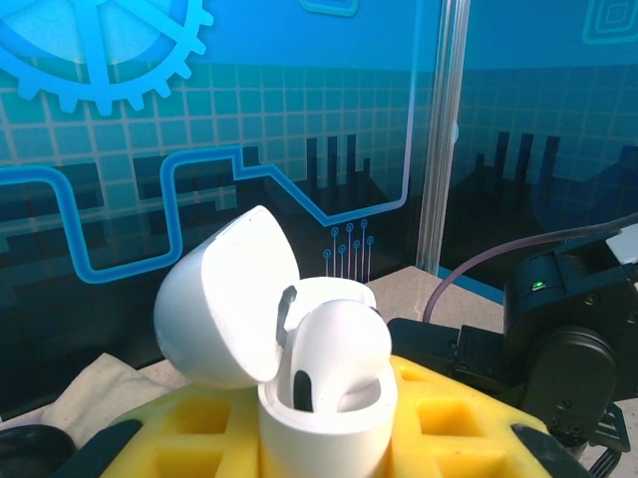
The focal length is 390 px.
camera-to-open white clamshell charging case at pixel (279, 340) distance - 6.2 centimeters
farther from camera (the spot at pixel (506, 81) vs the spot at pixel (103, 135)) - the spot at pixel (506, 81)
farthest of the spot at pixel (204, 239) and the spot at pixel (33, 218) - the spot at pixel (204, 239)
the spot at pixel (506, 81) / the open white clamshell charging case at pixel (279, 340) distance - 76.3 centimeters
